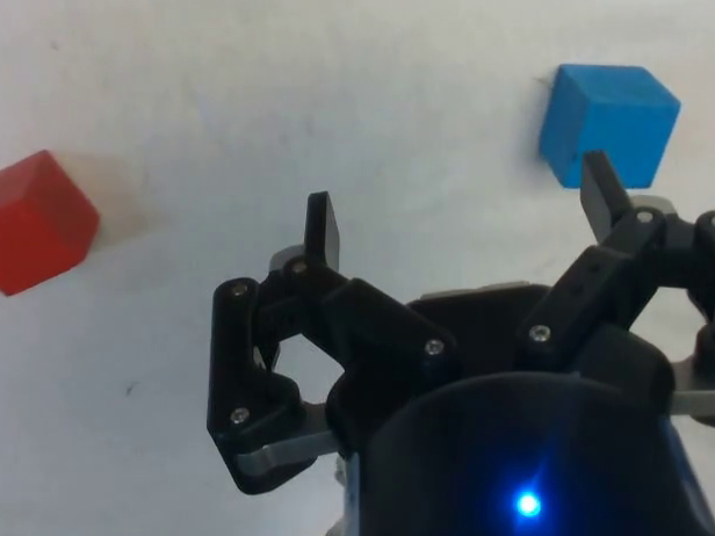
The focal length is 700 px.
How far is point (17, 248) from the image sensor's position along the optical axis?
366 mm

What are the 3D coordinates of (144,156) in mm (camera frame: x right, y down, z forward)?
(-119, -62, 396)

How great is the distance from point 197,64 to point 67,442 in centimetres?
32.1

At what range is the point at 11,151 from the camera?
1.270 ft

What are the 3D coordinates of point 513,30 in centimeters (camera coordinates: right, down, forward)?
(8.1, -12.4, 37.3)

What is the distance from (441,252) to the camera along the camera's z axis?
1.503ft

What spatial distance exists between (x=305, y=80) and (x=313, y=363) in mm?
214

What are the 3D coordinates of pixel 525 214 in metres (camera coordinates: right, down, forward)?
(0.106, -0.034, 0.446)

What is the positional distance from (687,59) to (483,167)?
0.123 m

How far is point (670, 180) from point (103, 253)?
1.152ft

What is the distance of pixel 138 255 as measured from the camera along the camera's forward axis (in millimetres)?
437

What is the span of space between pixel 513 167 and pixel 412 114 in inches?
2.88

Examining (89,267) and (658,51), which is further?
(89,267)

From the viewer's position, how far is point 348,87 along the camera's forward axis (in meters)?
0.383

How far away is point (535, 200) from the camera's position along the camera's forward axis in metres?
0.440

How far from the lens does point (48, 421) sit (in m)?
0.520

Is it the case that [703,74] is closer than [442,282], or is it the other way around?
[703,74]

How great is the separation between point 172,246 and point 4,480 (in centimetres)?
27.3

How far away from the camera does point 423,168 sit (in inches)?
16.47

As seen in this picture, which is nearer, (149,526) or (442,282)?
(442,282)

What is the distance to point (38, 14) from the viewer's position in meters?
0.345

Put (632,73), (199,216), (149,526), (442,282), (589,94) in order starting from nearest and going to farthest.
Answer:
(589,94)
(632,73)
(199,216)
(442,282)
(149,526)

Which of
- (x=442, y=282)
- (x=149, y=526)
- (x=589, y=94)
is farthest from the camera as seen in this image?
(x=149, y=526)
